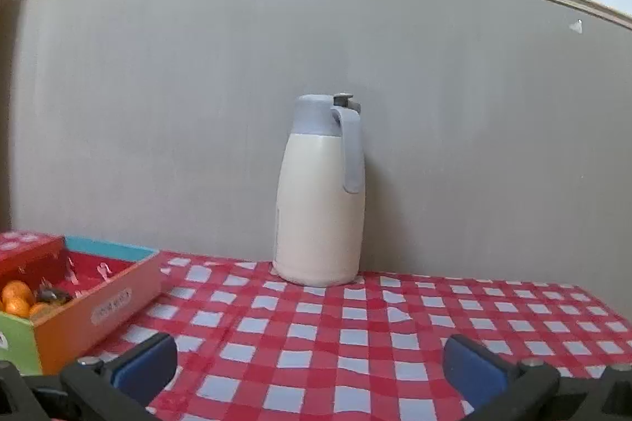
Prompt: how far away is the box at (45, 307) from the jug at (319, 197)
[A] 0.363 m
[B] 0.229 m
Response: [A] 0.363 m

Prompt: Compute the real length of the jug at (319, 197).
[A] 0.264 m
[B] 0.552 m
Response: [A] 0.264 m

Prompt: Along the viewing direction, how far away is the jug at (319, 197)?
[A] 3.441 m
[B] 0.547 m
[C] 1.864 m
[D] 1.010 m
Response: [B] 0.547 m

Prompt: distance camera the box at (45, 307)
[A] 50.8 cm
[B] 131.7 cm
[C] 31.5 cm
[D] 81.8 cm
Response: [C] 31.5 cm

